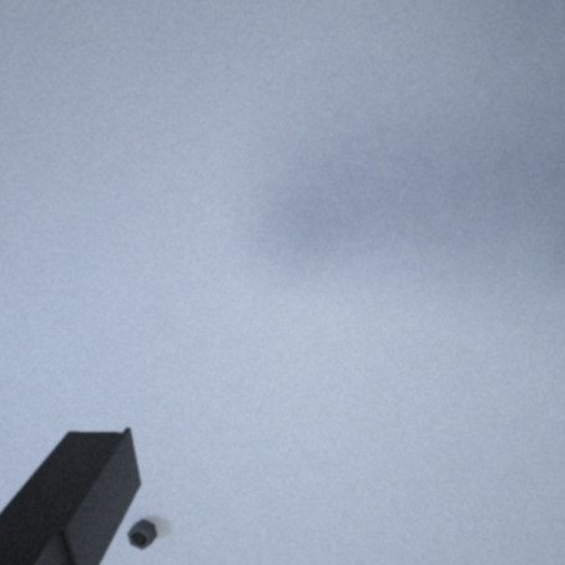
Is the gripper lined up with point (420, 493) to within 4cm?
Nope.
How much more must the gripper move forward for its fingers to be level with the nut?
9cm.
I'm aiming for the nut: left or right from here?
Left.
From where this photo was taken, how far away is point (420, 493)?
22cm.
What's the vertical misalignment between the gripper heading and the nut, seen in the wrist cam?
Down: 14cm.
